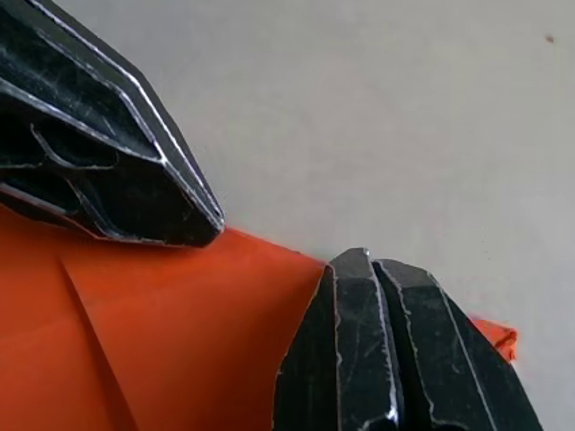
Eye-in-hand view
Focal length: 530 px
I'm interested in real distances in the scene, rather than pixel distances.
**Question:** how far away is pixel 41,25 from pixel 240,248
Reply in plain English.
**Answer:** Pixel 41,25 lies at a distance from pixel 240,248 of about 1.9in.

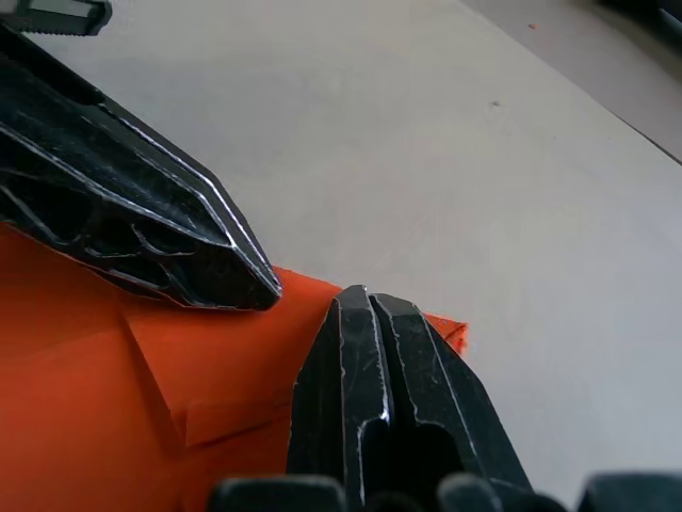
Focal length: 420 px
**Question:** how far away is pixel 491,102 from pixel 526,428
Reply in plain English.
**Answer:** Pixel 491,102 lies at a distance from pixel 526,428 of about 5.3in.

